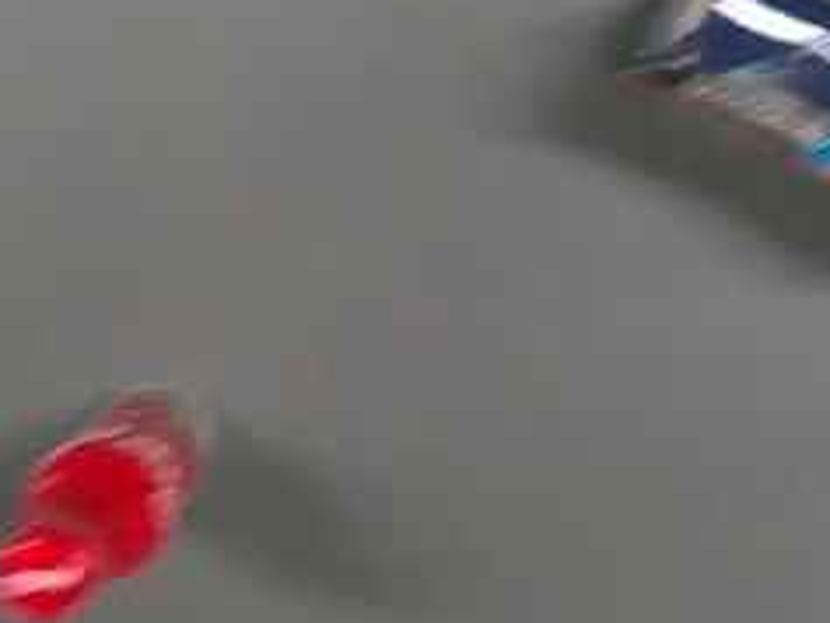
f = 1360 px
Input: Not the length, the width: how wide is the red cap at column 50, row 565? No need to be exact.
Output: A grasp on the red cap at column 50, row 565 requires a jaw opening of about 3cm.
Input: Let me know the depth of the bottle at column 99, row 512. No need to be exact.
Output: The bottle at column 99, row 512 appears at a camera distance of 45cm.
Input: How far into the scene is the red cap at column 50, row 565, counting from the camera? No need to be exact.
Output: The red cap at column 50, row 565 lies at roughly 41cm from the camera.
